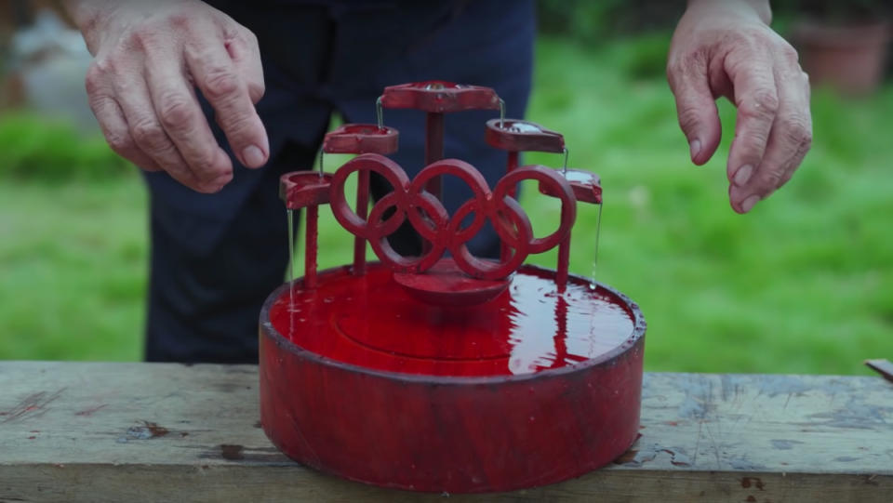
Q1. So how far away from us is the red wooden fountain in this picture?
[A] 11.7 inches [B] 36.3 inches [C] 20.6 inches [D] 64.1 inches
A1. B

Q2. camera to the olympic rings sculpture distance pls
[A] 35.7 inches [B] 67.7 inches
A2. A

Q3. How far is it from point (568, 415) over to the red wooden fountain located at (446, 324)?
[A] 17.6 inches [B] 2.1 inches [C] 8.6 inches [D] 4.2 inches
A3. D

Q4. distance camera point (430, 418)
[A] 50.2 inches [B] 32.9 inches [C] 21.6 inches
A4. B

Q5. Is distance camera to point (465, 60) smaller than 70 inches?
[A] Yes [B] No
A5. A

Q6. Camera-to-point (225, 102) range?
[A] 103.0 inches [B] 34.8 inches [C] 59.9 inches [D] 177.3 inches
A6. B

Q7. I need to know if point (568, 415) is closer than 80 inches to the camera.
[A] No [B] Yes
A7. B

